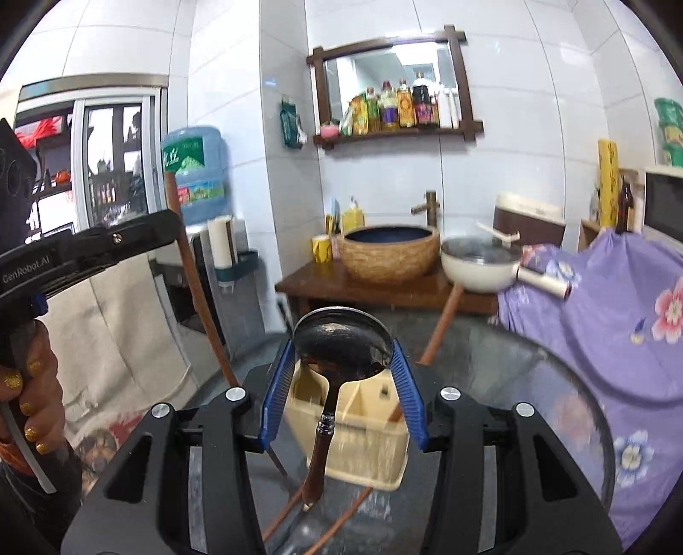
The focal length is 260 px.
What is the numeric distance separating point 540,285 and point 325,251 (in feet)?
2.94

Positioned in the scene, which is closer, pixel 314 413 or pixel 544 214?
pixel 314 413

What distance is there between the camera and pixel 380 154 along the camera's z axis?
111.0cm

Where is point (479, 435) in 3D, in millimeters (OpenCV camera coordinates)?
(37, 43, 54)

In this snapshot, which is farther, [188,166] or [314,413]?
[188,166]

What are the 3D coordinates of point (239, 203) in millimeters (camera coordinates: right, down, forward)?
(-428, -305, 1021)

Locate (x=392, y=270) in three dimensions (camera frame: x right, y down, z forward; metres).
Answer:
(0.167, -0.018, 0.841)

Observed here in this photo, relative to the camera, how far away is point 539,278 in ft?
1.92

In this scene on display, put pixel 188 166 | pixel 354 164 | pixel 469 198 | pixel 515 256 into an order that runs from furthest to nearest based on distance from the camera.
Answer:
pixel 354 164 > pixel 469 198 > pixel 188 166 > pixel 515 256

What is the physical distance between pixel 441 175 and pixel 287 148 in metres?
0.67

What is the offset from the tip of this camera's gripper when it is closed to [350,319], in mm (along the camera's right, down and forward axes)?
(3, -17, -12)

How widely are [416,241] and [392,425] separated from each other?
2.242ft

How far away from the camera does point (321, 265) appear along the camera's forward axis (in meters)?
1.16

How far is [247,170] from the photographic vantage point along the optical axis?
37.29 inches

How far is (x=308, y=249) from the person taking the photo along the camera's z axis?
1221mm

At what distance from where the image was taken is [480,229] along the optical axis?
1.04 metres

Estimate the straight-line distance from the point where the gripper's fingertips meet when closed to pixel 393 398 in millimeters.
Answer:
186

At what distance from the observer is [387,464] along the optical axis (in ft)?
0.76

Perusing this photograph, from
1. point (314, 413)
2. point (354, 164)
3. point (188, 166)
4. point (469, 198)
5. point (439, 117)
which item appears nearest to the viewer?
point (314, 413)

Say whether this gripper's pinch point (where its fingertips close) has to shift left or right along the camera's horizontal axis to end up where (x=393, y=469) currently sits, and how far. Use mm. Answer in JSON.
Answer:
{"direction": "right", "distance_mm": 59}

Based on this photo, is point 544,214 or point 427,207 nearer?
point 544,214

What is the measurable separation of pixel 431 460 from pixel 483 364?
25.0 cm

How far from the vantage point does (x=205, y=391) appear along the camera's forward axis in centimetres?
45.7

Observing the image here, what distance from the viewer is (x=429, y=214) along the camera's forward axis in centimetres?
103.9

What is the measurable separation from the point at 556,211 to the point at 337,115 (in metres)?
1.07

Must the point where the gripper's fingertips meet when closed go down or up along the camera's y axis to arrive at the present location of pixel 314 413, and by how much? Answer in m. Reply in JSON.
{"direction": "down", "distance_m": 0.097}

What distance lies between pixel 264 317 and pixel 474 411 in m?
1.22
